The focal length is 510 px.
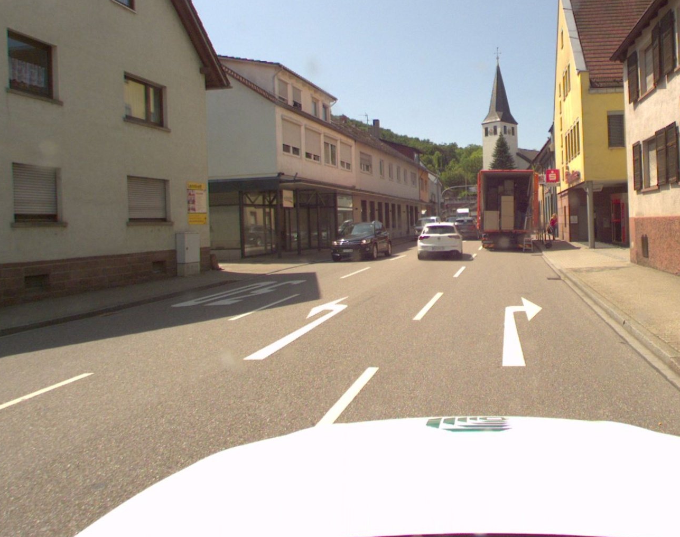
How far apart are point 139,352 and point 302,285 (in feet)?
23.5

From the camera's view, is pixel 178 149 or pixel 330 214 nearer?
pixel 178 149

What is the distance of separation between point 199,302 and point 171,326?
9.94 ft

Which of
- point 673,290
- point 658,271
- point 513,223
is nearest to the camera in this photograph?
point 673,290

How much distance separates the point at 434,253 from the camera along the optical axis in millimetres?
18978

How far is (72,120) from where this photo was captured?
14.4 metres

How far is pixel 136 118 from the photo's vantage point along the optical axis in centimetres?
1713

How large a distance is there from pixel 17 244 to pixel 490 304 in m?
10.5

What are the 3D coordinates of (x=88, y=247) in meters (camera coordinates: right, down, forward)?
(-6.13, -0.62, 15.00)

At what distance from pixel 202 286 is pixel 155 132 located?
5.15m

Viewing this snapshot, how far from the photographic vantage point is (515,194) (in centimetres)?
2773

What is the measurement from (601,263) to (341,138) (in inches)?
750

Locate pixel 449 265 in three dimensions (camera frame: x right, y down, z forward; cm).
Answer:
(376, -8, 1697)

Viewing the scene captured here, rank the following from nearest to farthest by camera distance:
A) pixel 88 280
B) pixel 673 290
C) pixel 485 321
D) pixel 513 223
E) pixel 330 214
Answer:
pixel 485 321
pixel 673 290
pixel 88 280
pixel 513 223
pixel 330 214

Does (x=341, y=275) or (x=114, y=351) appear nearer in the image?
(x=114, y=351)

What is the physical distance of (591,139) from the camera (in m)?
21.0

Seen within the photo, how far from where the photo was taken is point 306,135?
26.6 m

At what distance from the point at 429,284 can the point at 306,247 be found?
64.2 ft

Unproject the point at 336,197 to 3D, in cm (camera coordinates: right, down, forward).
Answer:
(2, -411, 3057)

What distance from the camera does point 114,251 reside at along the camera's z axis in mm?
15798

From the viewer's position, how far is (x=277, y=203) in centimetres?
2454

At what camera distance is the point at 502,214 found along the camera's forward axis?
2358 centimetres

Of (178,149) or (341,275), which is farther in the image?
(178,149)
